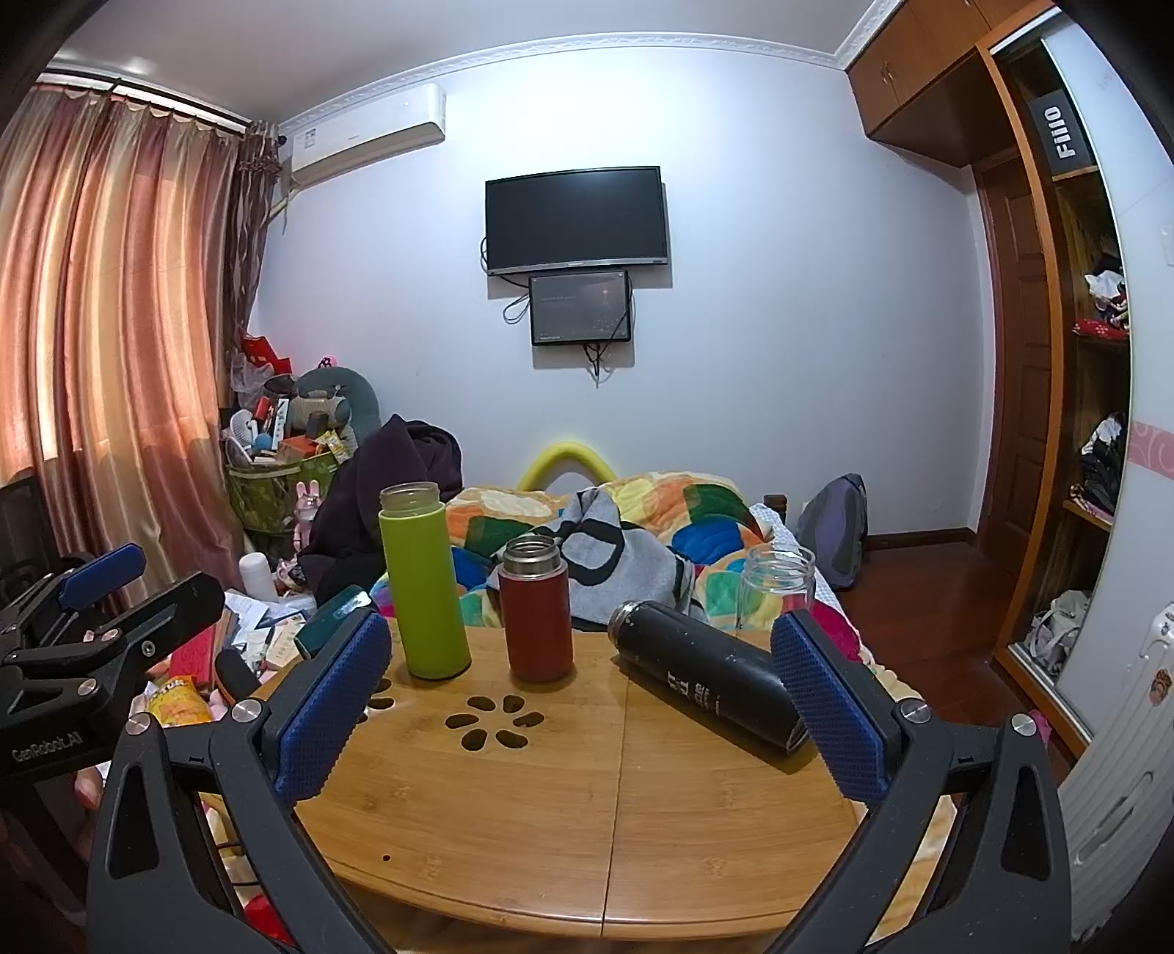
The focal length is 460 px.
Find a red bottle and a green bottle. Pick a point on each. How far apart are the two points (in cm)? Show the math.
Red bottle: pixel (532, 574), depth ~ 36.9 cm
Green bottle: pixel (413, 528), depth ~ 36.1 cm
Difference across the image ~ 10.7 cm
Depth difference = 36.9 - 36.1 = 0.8 cm
Straight-line distance = sqrt(difference across the image**2 + depth difference**2) = sqrt(10.7**2 + 0.8**2) = 10.7 cm
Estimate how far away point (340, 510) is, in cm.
105.7
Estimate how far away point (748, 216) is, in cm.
156.1
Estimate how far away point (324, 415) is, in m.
1.760
